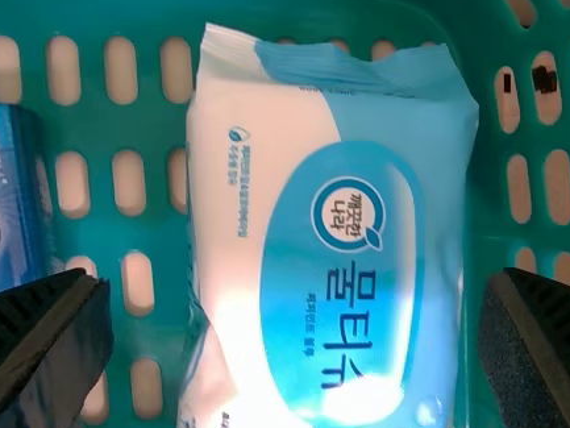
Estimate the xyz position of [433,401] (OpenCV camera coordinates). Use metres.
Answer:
(0.044, 0.055, 0.146)

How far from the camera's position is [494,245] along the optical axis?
18.0 centimetres

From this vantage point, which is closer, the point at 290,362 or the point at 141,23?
the point at 290,362

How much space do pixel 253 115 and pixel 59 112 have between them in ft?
0.257

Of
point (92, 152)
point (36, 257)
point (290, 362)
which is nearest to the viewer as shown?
point (290, 362)

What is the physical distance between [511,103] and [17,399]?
16.2 cm

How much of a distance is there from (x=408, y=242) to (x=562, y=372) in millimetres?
67

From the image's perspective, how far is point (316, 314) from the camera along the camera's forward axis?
139 millimetres

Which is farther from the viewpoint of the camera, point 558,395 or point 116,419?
point 116,419

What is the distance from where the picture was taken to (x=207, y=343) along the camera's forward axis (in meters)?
0.141

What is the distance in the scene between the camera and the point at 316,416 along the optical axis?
0.140 m

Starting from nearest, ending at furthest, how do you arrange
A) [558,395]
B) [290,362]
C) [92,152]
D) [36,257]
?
[558,395]
[290,362]
[36,257]
[92,152]

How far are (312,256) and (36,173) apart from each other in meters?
0.092

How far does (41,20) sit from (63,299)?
113 mm

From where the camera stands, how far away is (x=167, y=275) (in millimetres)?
184

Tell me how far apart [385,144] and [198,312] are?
0.070 m

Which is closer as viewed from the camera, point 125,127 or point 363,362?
point 363,362

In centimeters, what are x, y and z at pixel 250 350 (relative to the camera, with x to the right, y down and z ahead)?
(-0.9, 3.7, 13.9)

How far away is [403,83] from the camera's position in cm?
16.3

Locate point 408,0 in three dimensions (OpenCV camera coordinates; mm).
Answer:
(45, -78, 187)

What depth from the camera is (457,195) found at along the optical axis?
149mm

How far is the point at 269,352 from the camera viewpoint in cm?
13.9

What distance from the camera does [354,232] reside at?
0.459 ft
